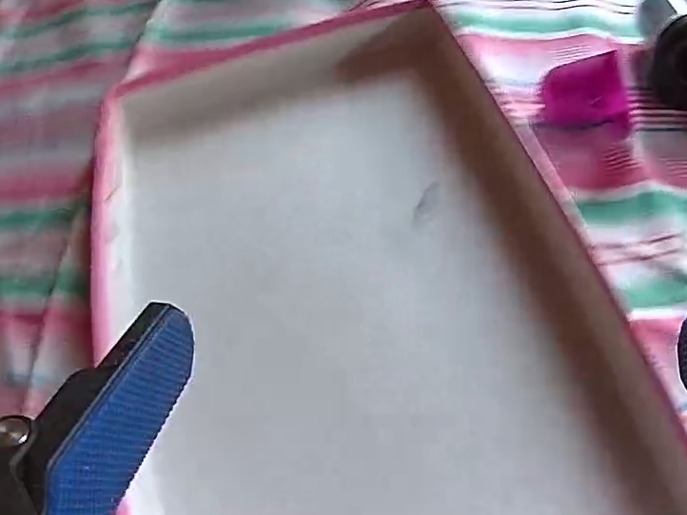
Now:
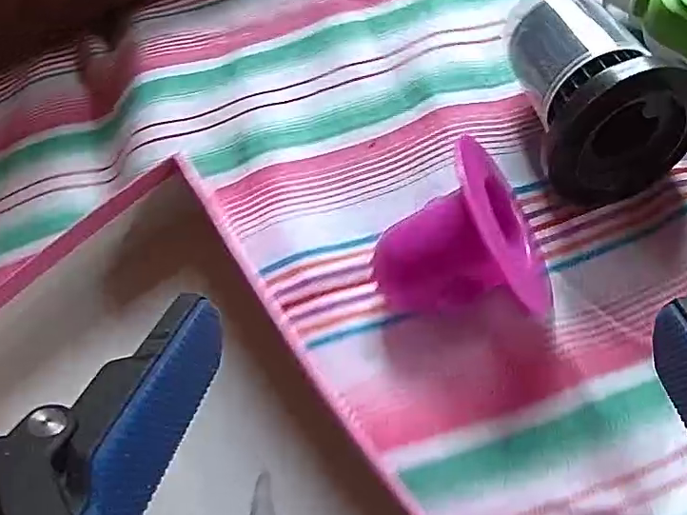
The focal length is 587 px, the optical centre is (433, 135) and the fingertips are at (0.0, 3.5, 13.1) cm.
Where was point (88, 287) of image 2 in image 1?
[327, 62]
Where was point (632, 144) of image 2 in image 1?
out of view
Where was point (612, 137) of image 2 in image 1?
out of view
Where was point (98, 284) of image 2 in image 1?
[335, 62]
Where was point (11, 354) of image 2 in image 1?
[238, 95]
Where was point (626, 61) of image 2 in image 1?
out of view
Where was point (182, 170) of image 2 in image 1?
[437, 4]
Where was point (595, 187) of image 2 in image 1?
[672, 87]
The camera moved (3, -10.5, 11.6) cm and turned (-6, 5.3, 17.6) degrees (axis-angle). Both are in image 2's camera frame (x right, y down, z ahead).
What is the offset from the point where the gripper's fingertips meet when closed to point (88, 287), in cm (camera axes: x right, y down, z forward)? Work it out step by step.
Match in image 1: (327, 62)
Lens distortion: too large to triangulate
Depth: about 18.5 cm
Right of the camera: about -12.8 cm
Down from the camera: about 5.6 cm
Offset = (right, down, depth) - fingertips = (-12.8, 5.6, 18.5) - (0.0, 3.5, 13.1) = (-12.8, 2.1, 5.4) cm
Between the fingers? no
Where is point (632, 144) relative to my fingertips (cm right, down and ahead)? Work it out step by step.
Match in image 1: out of view, so can't triangulate
Depth: about 17.8 cm
Right of the camera: about 6.3 cm
Down from the camera: about 0.3 cm
Offset = (right, down, depth) - fingertips = (6.3, 0.3, 17.8) - (0.0, 3.5, 13.1) = (6.3, -3.2, 4.7) cm
Between the fingers? no
